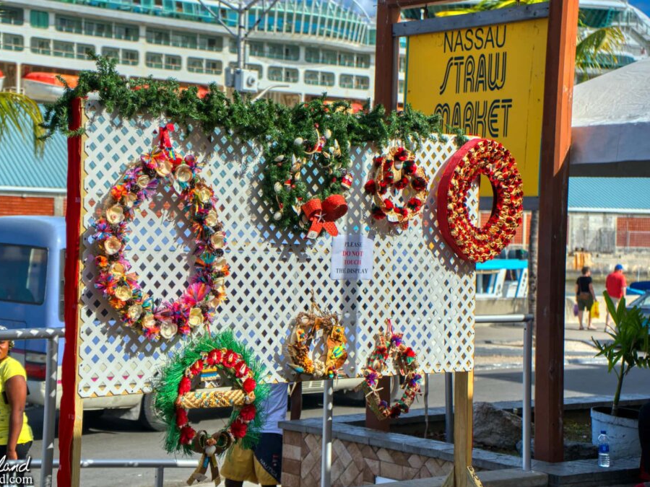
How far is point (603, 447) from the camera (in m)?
7.293
